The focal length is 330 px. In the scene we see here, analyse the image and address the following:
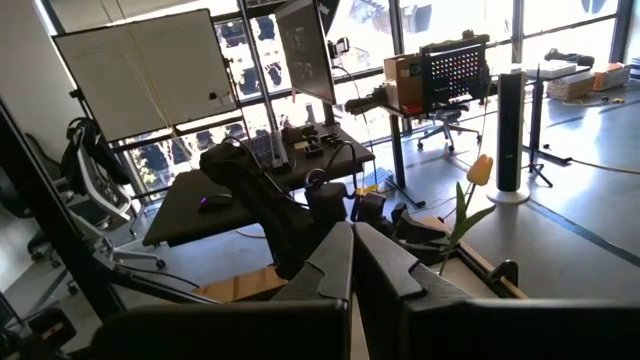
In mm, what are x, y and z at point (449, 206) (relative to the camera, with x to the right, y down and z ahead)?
(947, 204, 2481)

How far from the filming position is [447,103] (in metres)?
2.292

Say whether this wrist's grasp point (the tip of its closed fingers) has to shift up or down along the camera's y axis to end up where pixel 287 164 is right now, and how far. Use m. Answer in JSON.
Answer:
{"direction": "up", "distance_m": 0.069}

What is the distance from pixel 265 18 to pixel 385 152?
1.834 meters

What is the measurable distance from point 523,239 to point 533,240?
0.176ft

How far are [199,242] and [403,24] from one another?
2.972 meters

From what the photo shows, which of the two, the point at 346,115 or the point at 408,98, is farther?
the point at 346,115

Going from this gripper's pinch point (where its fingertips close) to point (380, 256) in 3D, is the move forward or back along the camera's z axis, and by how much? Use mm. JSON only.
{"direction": "back", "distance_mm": 31}

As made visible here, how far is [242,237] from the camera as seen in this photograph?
2.610 m

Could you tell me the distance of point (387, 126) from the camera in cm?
358.3

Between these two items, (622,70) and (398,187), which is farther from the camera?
(622,70)

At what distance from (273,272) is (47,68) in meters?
3.125

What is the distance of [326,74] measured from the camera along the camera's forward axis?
99.6cm

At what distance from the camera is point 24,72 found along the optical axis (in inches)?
105.21

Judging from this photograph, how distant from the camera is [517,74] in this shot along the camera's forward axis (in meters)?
2.097

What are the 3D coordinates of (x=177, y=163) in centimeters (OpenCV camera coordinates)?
(-149.0, -16.5, 322.2)

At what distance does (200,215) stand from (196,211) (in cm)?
4.2

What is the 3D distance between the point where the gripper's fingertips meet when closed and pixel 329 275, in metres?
0.042

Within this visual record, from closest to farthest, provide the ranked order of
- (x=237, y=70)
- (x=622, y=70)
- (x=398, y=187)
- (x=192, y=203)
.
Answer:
(x=192, y=203) < (x=398, y=187) < (x=237, y=70) < (x=622, y=70)

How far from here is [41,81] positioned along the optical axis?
8.912 ft

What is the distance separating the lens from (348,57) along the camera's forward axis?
346.7 centimetres

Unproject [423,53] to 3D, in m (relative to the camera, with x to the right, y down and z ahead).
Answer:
(0.641, -0.834, 2.124)

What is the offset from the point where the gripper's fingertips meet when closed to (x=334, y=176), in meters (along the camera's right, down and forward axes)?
(0.017, -0.030, 0.958)

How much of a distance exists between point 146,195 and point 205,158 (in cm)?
293.6

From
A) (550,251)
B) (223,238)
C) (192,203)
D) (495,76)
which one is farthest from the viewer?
(223,238)

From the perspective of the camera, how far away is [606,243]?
1853 mm

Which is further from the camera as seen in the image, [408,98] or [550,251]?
[408,98]
